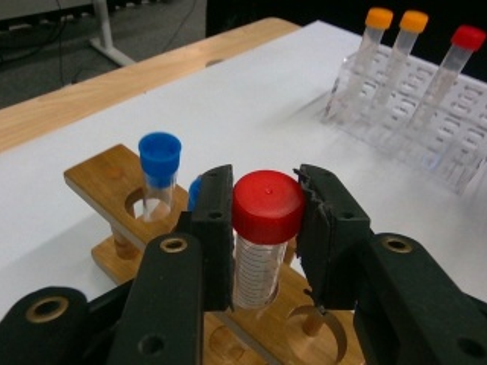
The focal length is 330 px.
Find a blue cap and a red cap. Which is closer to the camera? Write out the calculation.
Blue cap: pixel (159, 145), depth ≈ 13.1 cm
Red cap: pixel (267, 193), depth ≈ 8.9 cm
Depths: 8.9 < 13.1
Closer to the camera: red cap
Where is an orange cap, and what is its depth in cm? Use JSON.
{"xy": [381, 15], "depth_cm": 28.9}
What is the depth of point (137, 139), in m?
0.32
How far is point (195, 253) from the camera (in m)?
0.07
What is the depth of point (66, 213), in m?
0.25
